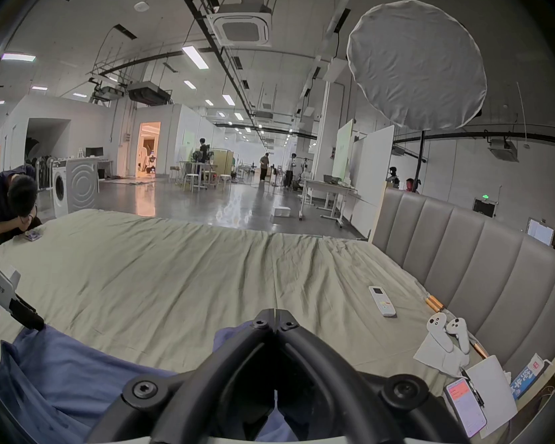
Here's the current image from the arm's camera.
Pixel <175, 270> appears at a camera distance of 0.51 metres.
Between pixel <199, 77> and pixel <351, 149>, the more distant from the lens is pixel <199, 77>.
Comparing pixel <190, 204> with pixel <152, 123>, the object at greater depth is pixel <152, 123>.
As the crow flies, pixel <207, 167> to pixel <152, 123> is 3.33 metres.
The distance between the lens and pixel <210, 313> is 0.38 metres.
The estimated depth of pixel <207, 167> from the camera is 5.64 metres.
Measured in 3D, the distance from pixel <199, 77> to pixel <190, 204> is 5.66 metres.
